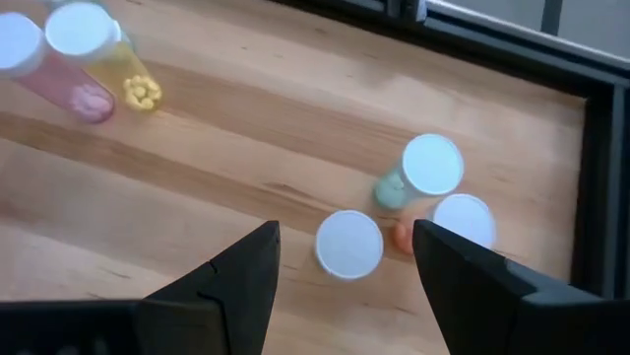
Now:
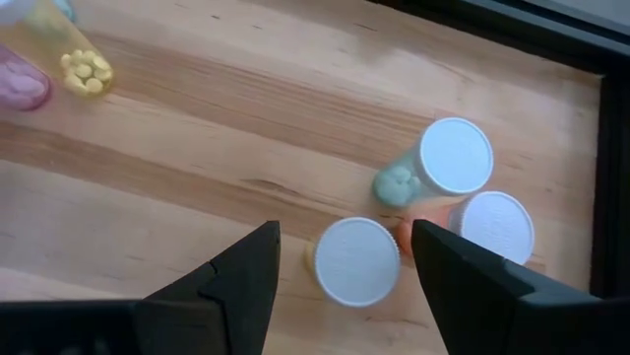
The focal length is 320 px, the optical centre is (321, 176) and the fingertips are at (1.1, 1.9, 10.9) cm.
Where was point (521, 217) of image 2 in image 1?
[484, 215]
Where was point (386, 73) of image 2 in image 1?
[388, 95]
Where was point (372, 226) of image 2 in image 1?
[361, 216]
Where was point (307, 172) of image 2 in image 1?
[317, 178]
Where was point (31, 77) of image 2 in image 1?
[100, 96]
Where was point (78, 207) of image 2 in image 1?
[131, 202]
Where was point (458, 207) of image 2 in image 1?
[434, 206]
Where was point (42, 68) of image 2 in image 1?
[110, 89]
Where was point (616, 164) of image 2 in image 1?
[593, 176]
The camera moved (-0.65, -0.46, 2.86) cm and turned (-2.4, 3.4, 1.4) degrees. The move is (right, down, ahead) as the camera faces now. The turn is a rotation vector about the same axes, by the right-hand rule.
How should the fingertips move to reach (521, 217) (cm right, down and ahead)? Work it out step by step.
Same point in image 1: (484, 215)
Lens distortion: small
Without the rotation = (484, 215) rotated by (2.4, -3.4, -1.4) degrees = (461, 197)
Disparity in x = 461 - 521 = -60 px
Pixels from centre = 461 - 321 = 140 px
Depth = (focal length * move right - pixels from centre * move ahead) / disparity = (320 * (-0.65) - 140 * 2.86) / (-60) = (-208 - 400.4) / (-60) = -608.4 / (-60) = 10.1 cm
Right of the camera = (x - centre x) * depth / focal length = (521 - 321) * 10.1 / 320 = 6.3 cm
Down from the camera = (y - centre y) * depth / focal length = (217 - 176) * 10.1 / 320 = 1.3 cm
From the fingertips = (right, down, depth) - fingertips = (6.3, 1.3, 10.1) - (1.1, 1.9, 10.9) = (5.2, -0.6, -0.8) cm
Is that point where the fingertips would close? no
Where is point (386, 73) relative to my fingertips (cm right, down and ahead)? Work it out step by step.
Same point in image 1: (388, 95)
Lens distortion: small
Without the rotation = (388, 95) rotated by (2.4, -3.4, -1.4) degrees = (367, 80)
Disparity in x = 367 - 386 = -19 px
Pixels from centre = 367 - 321 = 46 px
Depth = (focal length * move right - pixels from centre * move ahead) / disparity = (320 * (-0.65) - 46 * 2.86) / (-19) = (-208 - 131.56) / (-19) = -339.56 / (-19) = 17.9 cm
Right of the camera = (x - centre x) * depth / focal length = (386 - 321) * 17.9 / 320 = 3.6 cm
Down from the camera = (y - centre y) * depth / focal length = (73 - 176) * 17.9 / 320 = -5.8 cm
From the fingertips = (right, down, depth) - fingertips = (3.6, -5.8, 17.9) - (1.1, 1.9, 10.9) = (2.5, -7.7, 7.0) cm
Is that point where the fingertips would close? no
